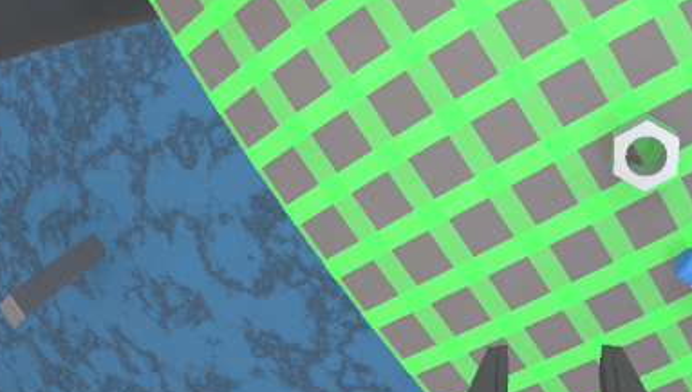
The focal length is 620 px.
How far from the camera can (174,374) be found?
1735 millimetres

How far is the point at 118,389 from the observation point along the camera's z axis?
187.3 centimetres

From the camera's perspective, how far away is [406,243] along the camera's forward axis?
0.35 meters

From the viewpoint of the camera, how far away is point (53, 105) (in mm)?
1523

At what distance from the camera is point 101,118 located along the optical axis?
58.00 inches

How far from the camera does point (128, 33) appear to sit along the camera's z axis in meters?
1.36

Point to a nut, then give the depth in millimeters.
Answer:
(655,169), 276 millimeters

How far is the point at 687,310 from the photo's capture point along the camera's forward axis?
30.6 cm
